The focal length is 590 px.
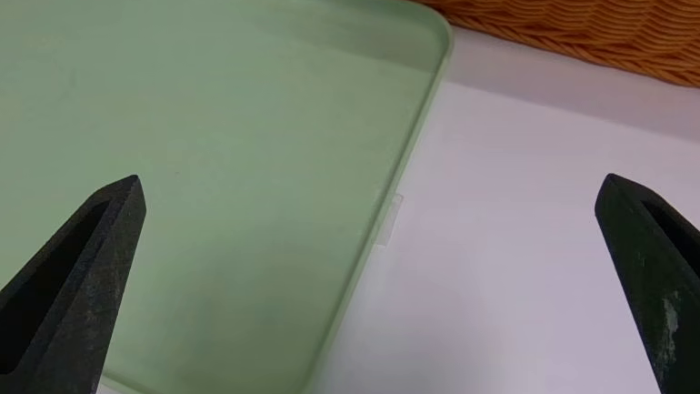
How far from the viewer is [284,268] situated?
276mm

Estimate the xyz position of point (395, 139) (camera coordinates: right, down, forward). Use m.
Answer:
(0.023, -0.030, 0.319)

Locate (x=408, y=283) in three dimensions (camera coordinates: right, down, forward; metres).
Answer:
(0.027, 0.040, 0.273)

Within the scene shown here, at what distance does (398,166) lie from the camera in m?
0.309

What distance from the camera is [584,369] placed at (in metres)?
0.250

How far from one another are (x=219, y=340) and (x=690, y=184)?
243 millimetres

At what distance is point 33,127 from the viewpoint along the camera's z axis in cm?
32.6

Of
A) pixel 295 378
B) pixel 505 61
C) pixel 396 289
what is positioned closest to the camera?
pixel 295 378

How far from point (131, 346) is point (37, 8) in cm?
25.6

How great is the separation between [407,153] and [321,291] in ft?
0.288

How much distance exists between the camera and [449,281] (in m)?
0.274

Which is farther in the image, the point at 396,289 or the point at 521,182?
the point at 521,182

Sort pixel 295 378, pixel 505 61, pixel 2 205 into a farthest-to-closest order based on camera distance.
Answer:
pixel 505 61 → pixel 2 205 → pixel 295 378

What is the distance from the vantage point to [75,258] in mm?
92

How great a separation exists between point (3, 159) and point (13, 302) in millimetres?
277

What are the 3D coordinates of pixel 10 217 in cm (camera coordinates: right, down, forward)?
(-17.5, 1.1, 29.3)

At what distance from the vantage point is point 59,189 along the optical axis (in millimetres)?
303

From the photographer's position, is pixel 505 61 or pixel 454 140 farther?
pixel 505 61

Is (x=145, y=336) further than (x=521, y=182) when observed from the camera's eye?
No

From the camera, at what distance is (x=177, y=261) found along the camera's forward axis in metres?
0.279

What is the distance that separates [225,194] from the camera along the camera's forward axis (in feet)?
0.985

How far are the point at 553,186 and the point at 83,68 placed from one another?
0.278 meters

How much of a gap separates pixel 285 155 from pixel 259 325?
0.096 m
